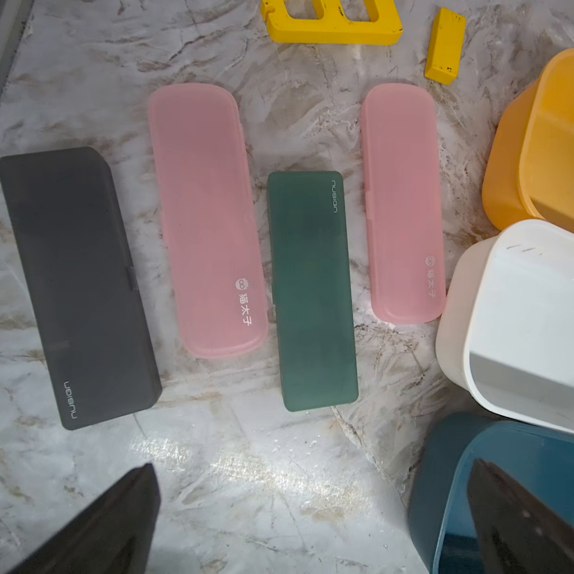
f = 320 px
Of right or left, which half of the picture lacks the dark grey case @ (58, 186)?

right

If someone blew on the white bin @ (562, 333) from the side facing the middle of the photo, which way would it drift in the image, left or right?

right

